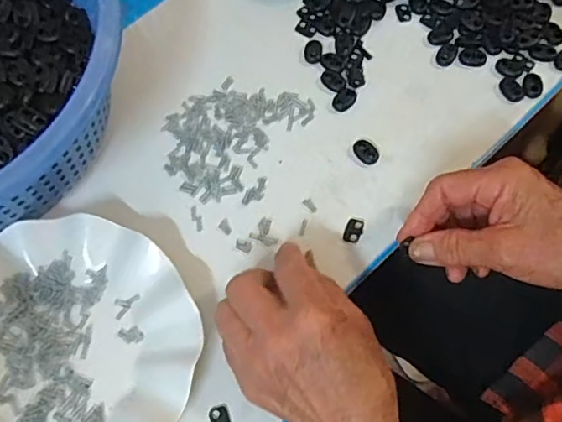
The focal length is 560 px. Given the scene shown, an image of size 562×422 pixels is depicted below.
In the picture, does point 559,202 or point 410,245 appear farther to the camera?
point 410,245

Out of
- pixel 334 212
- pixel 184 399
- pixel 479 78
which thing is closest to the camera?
pixel 184 399

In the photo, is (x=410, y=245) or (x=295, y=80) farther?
(x=295, y=80)

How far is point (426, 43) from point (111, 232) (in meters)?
0.297

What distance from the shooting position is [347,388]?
0.312m

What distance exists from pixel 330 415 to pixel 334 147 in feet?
0.669

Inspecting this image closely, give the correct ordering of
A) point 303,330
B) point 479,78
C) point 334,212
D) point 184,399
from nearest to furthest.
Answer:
point 303,330, point 184,399, point 334,212, point 479,78

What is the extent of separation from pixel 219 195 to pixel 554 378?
294mm

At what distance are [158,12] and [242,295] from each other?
0.282m

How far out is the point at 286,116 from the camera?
17.65 inches

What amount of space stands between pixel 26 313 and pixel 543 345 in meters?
0.385

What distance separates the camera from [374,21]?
47.6 centimetres

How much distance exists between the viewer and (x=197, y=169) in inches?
16.97

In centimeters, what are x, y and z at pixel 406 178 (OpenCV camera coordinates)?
(9.4, -2.5, 42.3)

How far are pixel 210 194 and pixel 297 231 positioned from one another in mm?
71

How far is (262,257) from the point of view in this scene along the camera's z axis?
402 mm

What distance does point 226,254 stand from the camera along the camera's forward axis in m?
0.402

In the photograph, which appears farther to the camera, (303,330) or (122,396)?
(122,396)

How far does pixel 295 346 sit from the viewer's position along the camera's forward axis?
0.309 metres

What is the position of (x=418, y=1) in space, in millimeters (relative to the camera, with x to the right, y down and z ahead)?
(117, -179, 482)

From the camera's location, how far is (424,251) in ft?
1.187

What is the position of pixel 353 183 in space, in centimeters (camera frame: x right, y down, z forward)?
(5.5, -2.1, 42.3)

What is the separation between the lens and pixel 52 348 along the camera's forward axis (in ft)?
1.234
